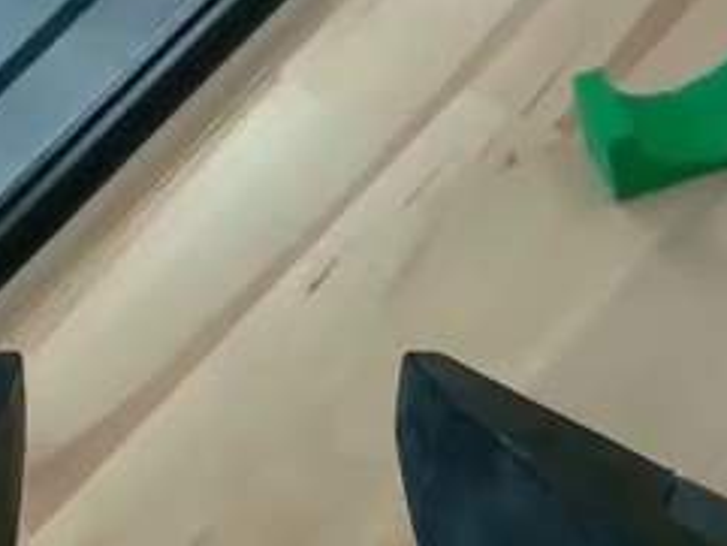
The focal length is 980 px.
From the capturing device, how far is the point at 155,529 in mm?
305

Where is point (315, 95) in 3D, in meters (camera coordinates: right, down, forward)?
(-0.019, -0.069, 0.381)

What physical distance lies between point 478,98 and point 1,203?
0.188m

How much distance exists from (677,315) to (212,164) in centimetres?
17.1

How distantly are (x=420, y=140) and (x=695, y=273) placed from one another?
0.100 m

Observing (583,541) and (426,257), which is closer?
(583,541)

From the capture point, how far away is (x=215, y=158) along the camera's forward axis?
37.8 centimetres

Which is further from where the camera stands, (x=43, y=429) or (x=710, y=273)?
(x=43, y=429)

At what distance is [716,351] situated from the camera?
290 millimetres

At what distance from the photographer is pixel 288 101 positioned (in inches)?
15.08

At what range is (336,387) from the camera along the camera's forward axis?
0.314 metres

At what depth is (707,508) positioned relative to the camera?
7.9 cm

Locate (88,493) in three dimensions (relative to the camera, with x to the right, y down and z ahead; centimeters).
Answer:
(-9.1, 7.4, 31.7)

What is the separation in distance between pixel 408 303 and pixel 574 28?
0.117 meters

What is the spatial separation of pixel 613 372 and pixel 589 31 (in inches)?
5.04

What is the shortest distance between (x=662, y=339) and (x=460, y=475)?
213 millimetres

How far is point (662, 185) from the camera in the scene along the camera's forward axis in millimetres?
318

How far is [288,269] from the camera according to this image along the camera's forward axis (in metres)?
0.342

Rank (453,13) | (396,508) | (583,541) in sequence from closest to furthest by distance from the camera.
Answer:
(583,541)
(396,508)
(453,13)

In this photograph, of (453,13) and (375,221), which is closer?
(375,221)

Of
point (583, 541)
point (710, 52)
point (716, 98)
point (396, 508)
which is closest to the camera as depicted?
point (583, 541)

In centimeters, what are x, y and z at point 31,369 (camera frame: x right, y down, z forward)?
(-12.3, 3.7, 35.0)

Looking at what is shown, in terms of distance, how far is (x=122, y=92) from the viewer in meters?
0.389
